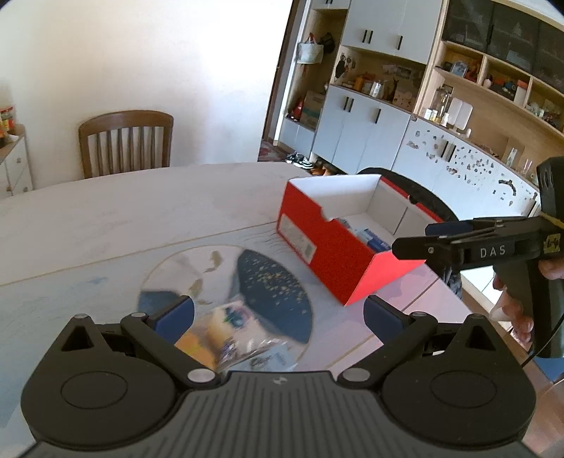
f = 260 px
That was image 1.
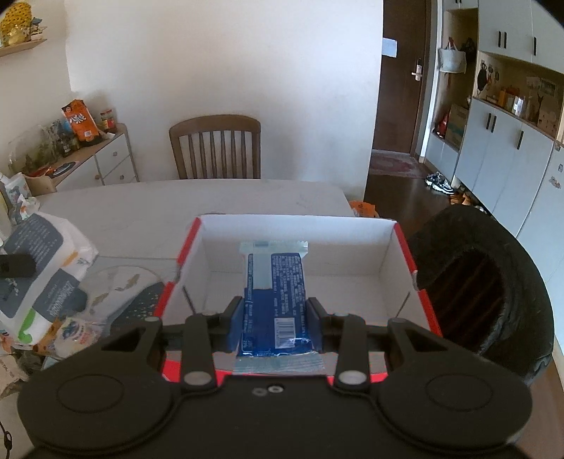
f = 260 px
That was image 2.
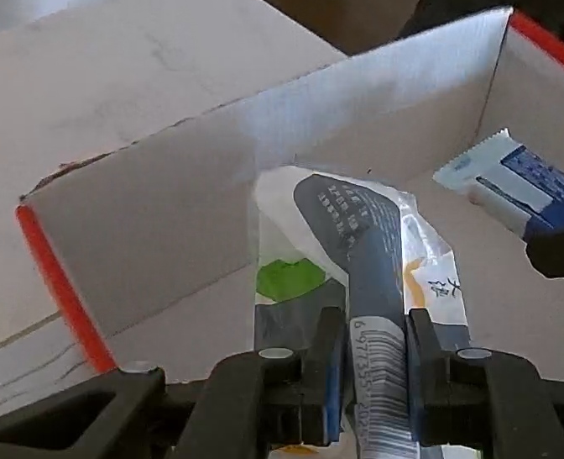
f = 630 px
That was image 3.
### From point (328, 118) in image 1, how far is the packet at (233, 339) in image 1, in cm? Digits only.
267.8

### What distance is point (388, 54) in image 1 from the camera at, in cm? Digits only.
176.9

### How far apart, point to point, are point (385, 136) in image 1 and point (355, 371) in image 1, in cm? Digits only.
236.8

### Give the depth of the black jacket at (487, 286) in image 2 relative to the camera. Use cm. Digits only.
47.6

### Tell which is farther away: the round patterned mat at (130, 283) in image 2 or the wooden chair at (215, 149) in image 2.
wooden chair

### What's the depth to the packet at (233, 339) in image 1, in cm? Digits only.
26.3

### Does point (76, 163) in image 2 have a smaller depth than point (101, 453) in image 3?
no

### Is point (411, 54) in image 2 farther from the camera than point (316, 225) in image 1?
yes

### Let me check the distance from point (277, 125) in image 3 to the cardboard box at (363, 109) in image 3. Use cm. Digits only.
5.2

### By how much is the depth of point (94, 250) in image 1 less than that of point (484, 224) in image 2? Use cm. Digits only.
10.5

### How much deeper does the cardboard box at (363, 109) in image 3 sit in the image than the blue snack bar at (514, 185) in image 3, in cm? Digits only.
7.5

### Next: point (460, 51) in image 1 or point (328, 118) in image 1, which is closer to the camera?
point (460, 51) in image 1

